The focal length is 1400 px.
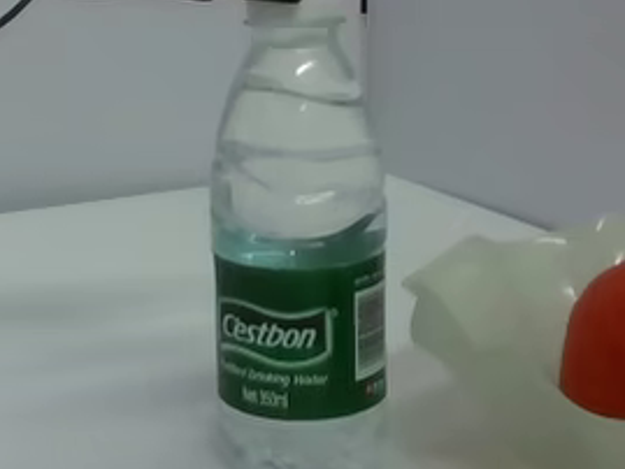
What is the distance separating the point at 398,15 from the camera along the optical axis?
915 millimetres

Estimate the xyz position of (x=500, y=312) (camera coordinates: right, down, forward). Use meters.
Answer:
(0.072, 0.030, 0.558)

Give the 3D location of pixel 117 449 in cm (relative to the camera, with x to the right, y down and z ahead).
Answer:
(-7.3, 8.1, 52.2)

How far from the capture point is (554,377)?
546mm

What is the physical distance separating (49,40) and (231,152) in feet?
1.429

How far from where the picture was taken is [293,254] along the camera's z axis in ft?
1.502

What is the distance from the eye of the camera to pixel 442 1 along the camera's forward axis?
868 millimetres

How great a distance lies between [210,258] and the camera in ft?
2.513

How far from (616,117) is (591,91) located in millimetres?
22

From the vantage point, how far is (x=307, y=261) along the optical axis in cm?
45.8

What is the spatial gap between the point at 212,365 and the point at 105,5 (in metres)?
0.348

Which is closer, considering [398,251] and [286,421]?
[286,421]

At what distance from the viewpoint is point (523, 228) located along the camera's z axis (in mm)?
816

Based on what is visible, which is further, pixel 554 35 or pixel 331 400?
pixel 554 35

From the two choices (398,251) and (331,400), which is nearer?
(331,400)

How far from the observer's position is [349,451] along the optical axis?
48.4 centimetres

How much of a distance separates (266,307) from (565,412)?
0.100 metres

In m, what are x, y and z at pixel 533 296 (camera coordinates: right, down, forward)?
(0.088, 0.025, 0.578)

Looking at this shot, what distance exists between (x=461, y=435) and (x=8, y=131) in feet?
1.443

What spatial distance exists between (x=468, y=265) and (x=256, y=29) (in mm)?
152

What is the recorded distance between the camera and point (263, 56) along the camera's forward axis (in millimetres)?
461
